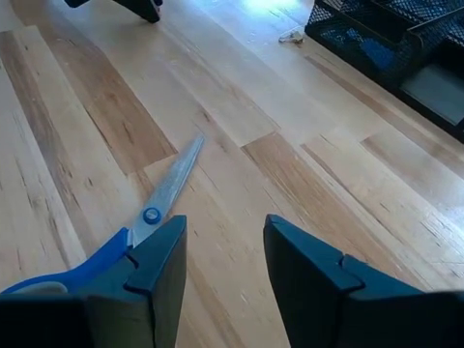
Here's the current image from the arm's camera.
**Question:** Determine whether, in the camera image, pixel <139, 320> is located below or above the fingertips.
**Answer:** below

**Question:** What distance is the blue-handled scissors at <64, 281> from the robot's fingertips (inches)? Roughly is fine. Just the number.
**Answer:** 4

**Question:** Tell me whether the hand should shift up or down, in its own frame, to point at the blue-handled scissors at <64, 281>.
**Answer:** down

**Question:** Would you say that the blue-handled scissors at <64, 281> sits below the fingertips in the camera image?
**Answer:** yes

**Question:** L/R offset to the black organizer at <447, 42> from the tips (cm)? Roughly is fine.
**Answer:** right 25

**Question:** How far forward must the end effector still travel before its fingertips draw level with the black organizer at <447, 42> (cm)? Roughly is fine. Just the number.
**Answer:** 26

